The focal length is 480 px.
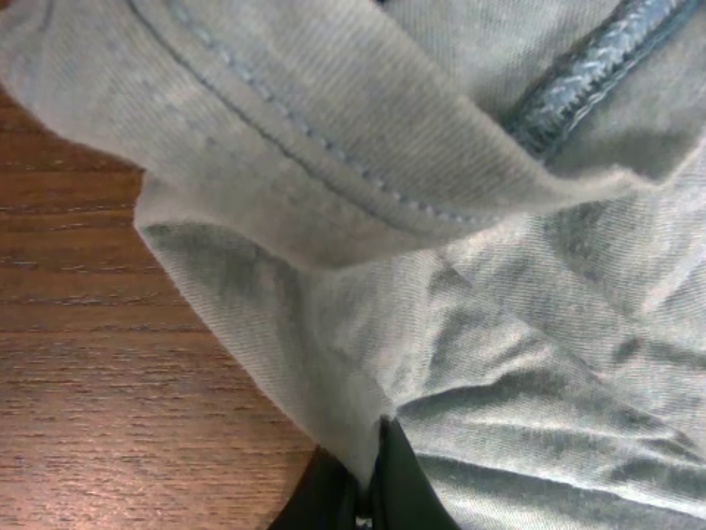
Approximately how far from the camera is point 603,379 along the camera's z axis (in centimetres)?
9.7

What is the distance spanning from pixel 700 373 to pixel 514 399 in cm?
3.9

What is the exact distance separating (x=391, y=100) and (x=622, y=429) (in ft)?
0.272

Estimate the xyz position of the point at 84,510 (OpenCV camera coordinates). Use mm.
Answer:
(-59, 54, 106)

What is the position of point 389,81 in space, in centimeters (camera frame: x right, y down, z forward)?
(0.6, -3.1, 8.0)

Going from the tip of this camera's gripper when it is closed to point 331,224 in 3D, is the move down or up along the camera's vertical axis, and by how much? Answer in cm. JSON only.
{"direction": "up", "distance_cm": 4.1}

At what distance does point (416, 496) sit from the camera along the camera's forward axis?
61mm

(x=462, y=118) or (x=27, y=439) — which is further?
(x=27, y=439)

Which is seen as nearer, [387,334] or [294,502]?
[294,502]

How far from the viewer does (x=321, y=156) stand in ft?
0.276

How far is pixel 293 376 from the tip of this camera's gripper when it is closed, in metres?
0.019

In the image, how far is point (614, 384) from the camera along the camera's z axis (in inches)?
3.83

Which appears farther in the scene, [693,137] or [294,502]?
[693,137]

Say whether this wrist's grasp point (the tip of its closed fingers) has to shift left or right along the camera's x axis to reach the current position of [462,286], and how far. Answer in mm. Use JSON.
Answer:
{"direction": "right", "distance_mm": 20}

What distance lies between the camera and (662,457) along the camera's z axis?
10.1cm

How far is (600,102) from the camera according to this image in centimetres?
8.8

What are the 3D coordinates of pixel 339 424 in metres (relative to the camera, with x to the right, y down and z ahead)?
(-0.002, 0.029, 0.086)

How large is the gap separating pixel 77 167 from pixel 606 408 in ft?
0.385

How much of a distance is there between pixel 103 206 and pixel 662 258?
0.110 metres

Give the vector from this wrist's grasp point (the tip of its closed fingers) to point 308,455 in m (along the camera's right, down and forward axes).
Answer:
(-0.012, 0.007, 0.007)

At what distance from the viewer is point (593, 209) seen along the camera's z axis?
9.3 centimetres

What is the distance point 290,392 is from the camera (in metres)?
0.093

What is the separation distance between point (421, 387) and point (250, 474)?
0.041 metres

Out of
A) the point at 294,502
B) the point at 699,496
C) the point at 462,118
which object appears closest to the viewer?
the point at 294,502

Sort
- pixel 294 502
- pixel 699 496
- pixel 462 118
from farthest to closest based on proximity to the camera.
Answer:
pixel 699 496, pixel 462 118, pixel 294 502

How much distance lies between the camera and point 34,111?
0.288 feet

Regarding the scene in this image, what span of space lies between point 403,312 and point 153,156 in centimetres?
5.5
